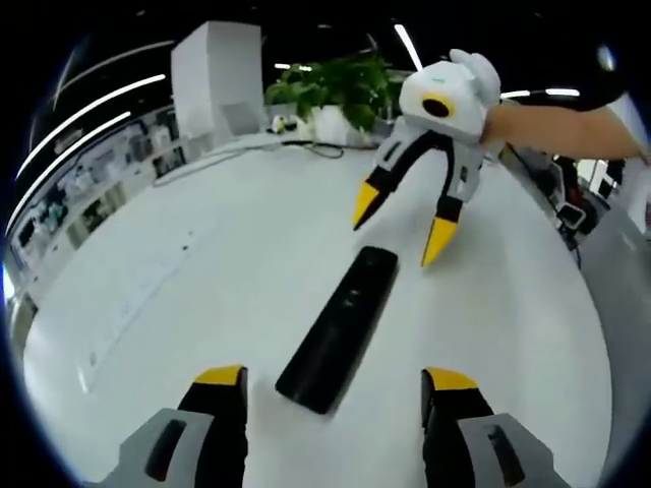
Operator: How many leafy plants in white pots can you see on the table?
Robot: There is one leafy plant in a white pot.
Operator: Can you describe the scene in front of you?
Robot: I'm looking through a wide-angle lens across a white table in what seems to be an office or lab with a dark ceiling and strip lights. A black remote lies on the table between my gripper's fingers, and a person's arm is holding another white gripper with yellow-tipped fingers. A green plant and a tall white box-like object are towards the back.
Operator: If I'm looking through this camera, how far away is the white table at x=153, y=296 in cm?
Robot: 17.7cm
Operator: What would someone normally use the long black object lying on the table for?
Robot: It looks like a remote control, which is normally used to operate a device such as a TV from a distance.
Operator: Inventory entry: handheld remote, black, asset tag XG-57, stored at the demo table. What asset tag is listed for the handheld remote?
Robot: The asset tag listed is XG-57.
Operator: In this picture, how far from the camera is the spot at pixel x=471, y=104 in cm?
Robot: 11.3cm
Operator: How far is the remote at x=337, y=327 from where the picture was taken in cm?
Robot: 14.7cm
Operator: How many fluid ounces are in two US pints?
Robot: 32 US fluid ounces
